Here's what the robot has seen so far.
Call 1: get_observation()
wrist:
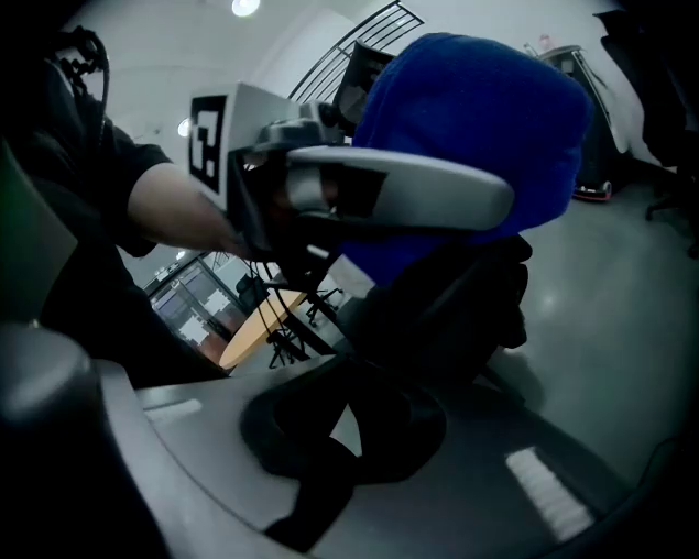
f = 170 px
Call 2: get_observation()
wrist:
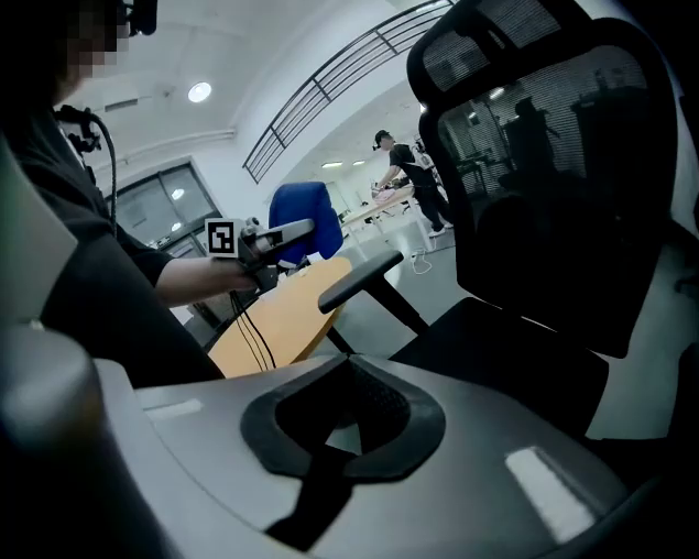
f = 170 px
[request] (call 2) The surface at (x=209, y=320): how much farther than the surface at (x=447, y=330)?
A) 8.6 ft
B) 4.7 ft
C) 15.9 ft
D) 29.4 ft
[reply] A
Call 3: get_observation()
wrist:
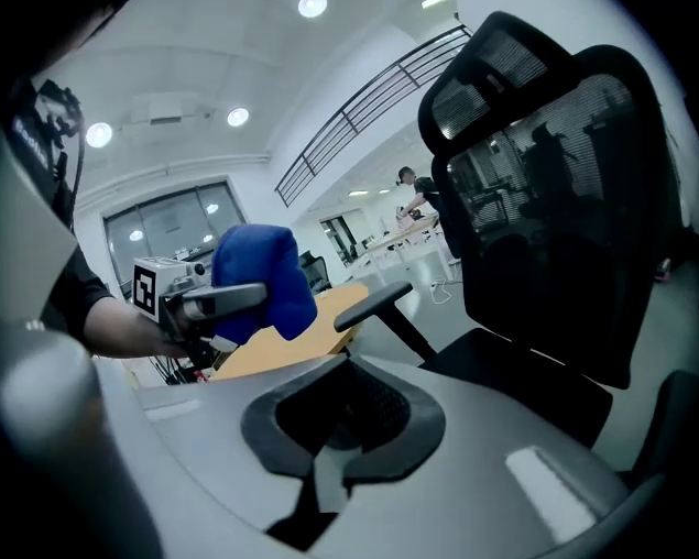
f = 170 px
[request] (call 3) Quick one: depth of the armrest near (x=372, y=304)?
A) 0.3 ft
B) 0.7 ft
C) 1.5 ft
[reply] C
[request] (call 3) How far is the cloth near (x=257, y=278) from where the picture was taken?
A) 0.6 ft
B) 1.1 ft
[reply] A
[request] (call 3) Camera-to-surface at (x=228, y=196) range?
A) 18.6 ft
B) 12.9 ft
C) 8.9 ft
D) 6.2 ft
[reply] B
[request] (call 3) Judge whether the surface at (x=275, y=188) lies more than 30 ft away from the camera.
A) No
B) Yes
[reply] A
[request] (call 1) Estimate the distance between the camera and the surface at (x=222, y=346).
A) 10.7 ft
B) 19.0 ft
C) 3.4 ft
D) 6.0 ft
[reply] A
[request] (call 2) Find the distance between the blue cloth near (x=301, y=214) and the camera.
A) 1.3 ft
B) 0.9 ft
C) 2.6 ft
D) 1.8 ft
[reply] B
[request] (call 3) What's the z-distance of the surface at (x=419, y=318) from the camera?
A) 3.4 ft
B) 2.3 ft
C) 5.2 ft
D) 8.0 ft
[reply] C
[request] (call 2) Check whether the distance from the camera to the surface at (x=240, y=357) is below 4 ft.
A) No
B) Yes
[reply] B
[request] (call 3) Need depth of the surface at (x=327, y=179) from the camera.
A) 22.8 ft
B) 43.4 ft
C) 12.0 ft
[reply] C
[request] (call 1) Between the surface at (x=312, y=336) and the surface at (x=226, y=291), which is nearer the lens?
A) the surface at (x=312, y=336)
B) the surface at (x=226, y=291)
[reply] A
